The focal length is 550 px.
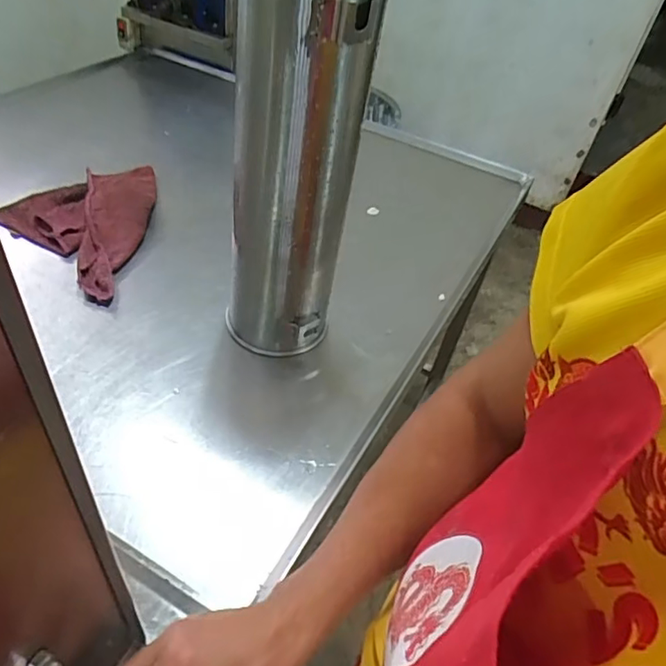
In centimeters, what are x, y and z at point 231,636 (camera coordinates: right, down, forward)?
(-7.3, 21.5, 40.6)

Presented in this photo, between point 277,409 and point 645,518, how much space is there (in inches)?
20.94

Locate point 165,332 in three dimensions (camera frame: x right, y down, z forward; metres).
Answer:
(-0.234, -0.001, 0.760)

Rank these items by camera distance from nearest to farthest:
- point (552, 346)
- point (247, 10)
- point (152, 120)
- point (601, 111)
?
point (552, 346), point (247, 10), point (152, 120), point (601, 111)

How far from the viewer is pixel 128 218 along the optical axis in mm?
874

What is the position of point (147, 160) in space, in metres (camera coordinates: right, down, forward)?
(-0.450, -0.419, 1.293)

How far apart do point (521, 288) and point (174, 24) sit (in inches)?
64.28

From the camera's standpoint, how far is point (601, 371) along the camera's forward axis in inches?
8.64

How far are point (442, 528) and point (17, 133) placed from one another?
1.275 m

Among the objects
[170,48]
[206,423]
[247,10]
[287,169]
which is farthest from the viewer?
[170,48]

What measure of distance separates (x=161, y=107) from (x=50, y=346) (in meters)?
0.805

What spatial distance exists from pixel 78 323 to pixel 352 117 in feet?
1.539

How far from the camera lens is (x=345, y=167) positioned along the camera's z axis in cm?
57.9

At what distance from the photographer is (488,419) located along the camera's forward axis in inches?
16.68

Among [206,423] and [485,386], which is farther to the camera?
[206,423]

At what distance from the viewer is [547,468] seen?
25.0 cm

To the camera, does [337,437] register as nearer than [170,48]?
Yes

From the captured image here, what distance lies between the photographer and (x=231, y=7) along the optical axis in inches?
53.81

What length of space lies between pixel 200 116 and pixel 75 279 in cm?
69.3

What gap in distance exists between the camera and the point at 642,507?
20.4 cm

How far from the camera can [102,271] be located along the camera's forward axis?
796mm

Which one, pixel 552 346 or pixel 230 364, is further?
pixel 230 364

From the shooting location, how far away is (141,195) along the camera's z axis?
943mm
